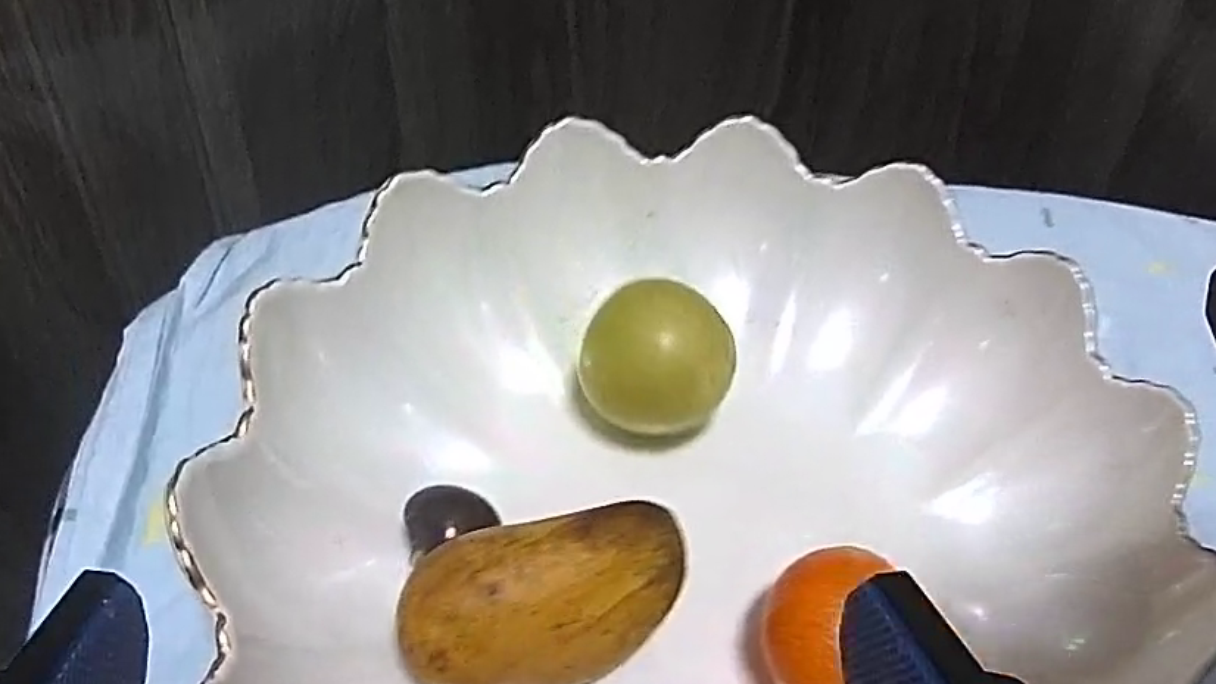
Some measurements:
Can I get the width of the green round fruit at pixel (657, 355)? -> Maybe 1.9 inches.
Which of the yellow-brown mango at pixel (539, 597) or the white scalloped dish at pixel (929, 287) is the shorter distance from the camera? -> The yellow-brown mango is nearer.
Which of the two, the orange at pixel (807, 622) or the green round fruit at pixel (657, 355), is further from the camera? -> The green round fruit is the more distant one.
